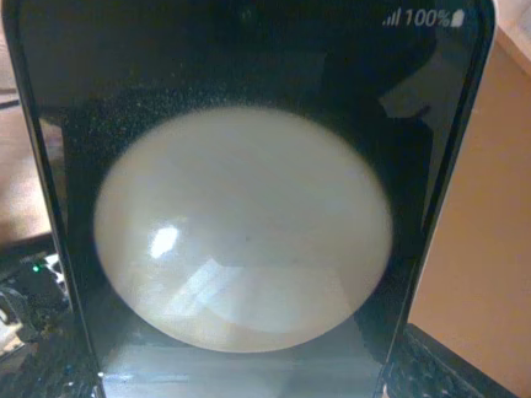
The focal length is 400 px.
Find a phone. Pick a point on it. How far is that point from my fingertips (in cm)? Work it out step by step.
Where the fingertips would meet: at (242, 342), depth ≈ 9.5 cm
Phone: at (247, 106), depth ≈ 6.7 cm
Forward = object depth − fingertip depth = 6.7 − 9.5 = -2.8 cm
Right of the fingertips ≈ 0.1 cm
Down from the fingertips ≈ -5.0 cm
Distance = √(forward² + right² + down²) = √((-2.8)² + 0.1² + (-5.0)²) = 5.7 cm
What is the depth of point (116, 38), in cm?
6.2
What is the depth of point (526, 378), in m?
0.790
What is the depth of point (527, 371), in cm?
78.9
